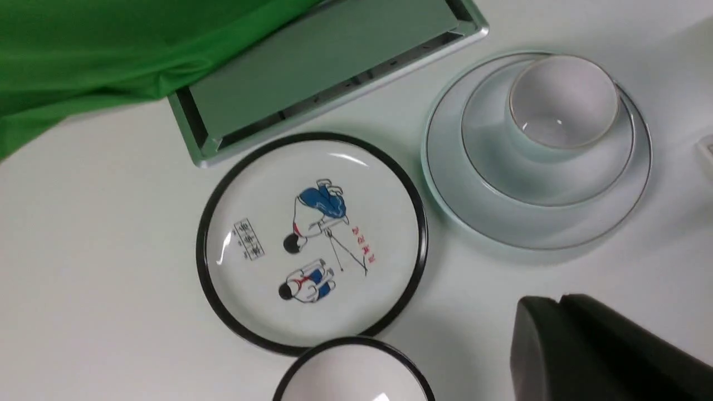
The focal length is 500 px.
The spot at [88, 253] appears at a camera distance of 44.2 centimeters.
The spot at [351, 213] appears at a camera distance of 42.1 centimeters.
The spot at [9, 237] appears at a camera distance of 45.4 centimeters.
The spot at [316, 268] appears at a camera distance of 41.2 centimeters.
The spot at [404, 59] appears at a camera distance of 46.4 centimeters.
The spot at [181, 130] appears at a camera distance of 46.6 centimeters.
